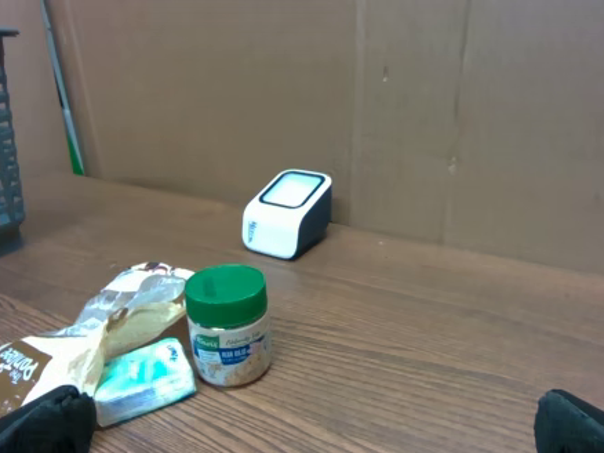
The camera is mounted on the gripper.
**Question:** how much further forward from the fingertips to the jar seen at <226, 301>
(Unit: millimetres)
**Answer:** Approx. 221 millimetres.

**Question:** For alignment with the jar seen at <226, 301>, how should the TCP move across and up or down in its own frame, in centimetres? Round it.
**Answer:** Shift 7 centimetres to the left and 11 centimetres down.

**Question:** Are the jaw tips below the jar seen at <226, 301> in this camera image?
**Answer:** Yes.

